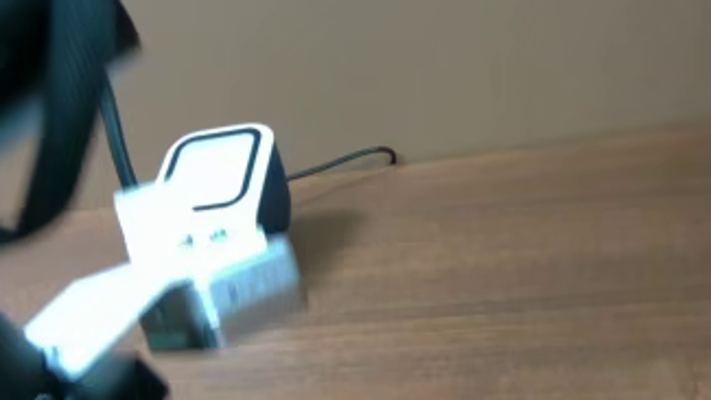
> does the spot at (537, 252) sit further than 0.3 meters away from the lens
yep
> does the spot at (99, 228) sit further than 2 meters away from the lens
nope
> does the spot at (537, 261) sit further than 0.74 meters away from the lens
nope
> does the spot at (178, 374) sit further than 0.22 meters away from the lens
yep
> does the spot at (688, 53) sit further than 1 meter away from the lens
nope
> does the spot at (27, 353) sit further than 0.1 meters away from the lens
yep
